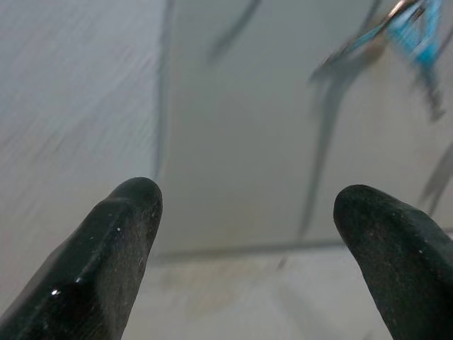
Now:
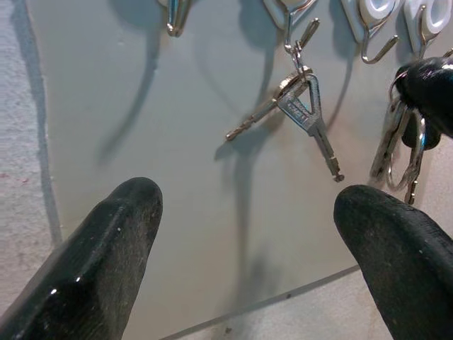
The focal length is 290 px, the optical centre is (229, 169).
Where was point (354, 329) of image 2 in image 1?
hidden
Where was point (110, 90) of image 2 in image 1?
out of view
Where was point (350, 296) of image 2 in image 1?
hidden
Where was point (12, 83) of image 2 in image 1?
out of view
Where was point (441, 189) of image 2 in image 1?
out of view
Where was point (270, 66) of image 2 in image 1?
out of view
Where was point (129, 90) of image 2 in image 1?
out of view
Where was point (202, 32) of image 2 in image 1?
out of view
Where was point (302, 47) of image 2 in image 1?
out of view
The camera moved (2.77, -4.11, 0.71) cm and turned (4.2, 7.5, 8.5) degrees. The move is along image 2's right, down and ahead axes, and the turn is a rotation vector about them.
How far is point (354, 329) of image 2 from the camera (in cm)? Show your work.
Same point in image 1: hidden, so can't triangulate
Depth by eye: about 29.2 cm
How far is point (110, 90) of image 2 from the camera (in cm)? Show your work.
Same point in image 1: out of view, so can't triangulate
Depth by eye: about 12.1 cm
